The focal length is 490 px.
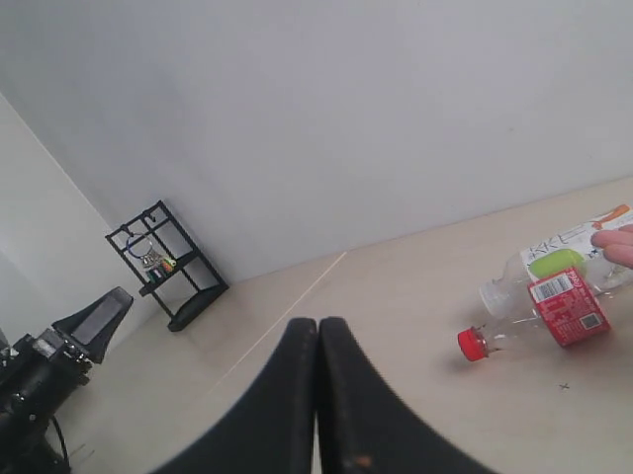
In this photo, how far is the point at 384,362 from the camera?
0.640 metres

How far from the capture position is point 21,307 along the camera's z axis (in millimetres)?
1693

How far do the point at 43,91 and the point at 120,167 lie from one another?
364 millimetres

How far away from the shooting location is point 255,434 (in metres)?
0.070

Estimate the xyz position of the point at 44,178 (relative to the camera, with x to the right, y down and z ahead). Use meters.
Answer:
(-0.988, -0.148, 1.793)

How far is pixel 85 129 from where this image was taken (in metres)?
1.599

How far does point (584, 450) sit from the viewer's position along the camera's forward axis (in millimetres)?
365

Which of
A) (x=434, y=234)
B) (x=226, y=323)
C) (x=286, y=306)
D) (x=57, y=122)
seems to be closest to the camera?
(x=434, y=234)

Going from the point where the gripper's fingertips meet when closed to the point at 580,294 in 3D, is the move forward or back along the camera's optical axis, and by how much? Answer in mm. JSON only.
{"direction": "forward", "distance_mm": 314}

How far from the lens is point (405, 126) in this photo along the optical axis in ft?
2.828

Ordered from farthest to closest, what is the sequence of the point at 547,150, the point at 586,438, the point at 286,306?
the point at 286,306 → the point at 547,150 → the point at 586,438

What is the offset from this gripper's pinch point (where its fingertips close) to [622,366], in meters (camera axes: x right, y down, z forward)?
(0.257, 0.092, 0.290)

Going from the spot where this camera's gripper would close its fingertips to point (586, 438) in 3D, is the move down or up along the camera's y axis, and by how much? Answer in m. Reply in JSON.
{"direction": "down", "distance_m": 0.135}

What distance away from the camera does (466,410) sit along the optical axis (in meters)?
0.476

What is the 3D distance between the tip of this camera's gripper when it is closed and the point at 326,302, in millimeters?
853

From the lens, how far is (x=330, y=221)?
1140mm

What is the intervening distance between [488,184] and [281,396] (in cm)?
80.9

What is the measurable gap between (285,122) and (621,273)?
0.711m

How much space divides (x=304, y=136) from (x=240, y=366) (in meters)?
0.483

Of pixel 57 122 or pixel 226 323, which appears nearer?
pixel 226 323

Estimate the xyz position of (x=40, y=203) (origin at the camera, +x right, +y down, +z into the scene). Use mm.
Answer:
(-989, -53, 1769)

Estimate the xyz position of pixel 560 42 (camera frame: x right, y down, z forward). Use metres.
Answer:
(0.320, -0.230, 0.643)

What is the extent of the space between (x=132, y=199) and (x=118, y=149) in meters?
0.222

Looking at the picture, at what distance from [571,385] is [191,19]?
0.955m

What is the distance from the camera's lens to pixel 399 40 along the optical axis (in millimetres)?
776

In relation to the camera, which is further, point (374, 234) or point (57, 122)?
point (57, 122)

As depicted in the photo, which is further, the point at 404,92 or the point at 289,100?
the point at 289,100
